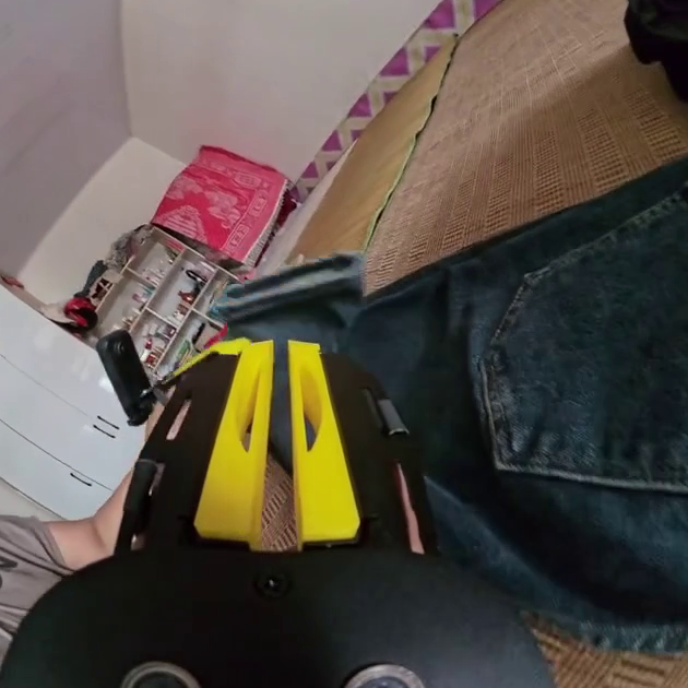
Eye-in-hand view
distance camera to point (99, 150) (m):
2.222
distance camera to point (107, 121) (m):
2.076
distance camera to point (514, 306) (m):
0.219
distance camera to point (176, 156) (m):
2.688
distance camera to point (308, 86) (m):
1.680
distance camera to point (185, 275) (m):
2.591
